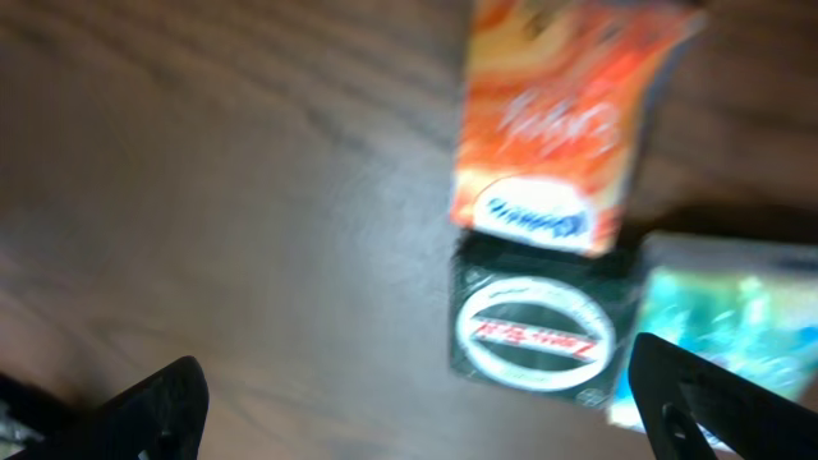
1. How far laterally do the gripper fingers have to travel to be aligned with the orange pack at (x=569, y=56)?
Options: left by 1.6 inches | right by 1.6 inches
right by 1.6 inches
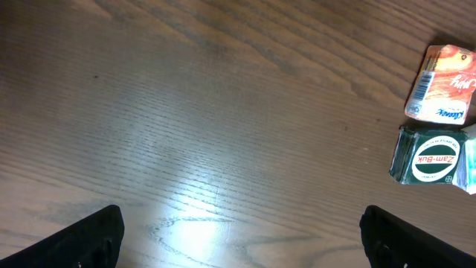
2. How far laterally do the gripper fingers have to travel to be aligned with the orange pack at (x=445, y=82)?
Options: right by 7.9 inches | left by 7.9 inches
right by 7.9 inches
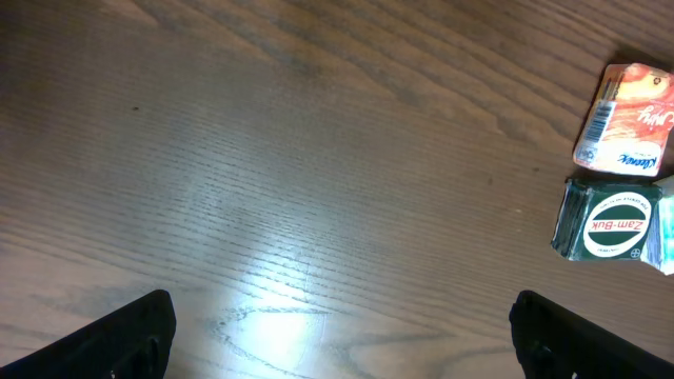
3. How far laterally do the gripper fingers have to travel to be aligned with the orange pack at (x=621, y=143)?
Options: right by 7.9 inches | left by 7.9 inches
right by 7.9 inches
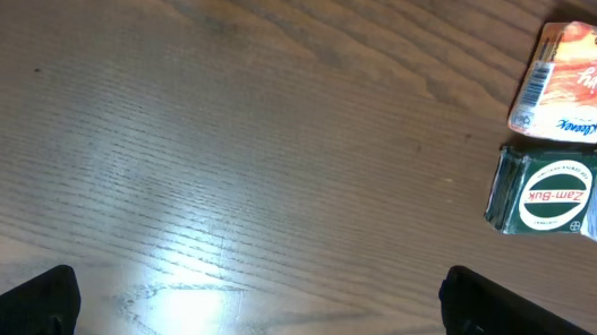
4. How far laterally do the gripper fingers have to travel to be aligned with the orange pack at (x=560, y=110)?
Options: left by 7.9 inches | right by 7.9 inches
right by 7.9 inches
